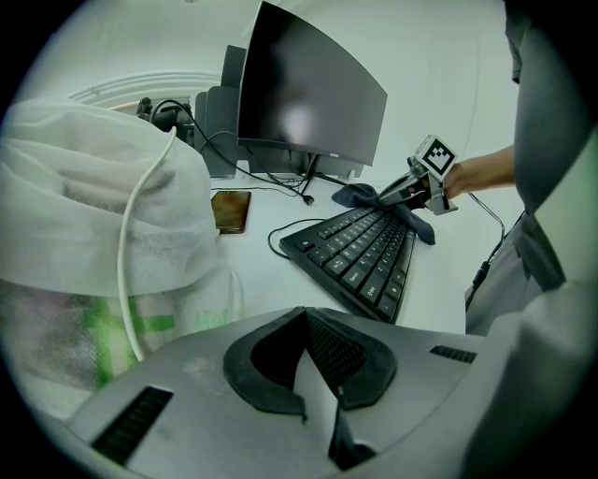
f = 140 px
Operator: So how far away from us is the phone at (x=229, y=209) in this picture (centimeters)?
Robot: About 21.8 cm.
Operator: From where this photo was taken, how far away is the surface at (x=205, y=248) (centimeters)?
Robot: About 8.5 cm.
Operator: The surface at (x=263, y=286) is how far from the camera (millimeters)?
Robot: About 126 mm.
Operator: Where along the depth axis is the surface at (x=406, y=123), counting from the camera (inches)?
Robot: About 21.7 in.
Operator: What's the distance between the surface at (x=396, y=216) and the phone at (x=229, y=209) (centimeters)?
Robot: About 34.7 cm.
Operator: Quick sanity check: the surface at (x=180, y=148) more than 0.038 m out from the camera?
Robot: Yep.
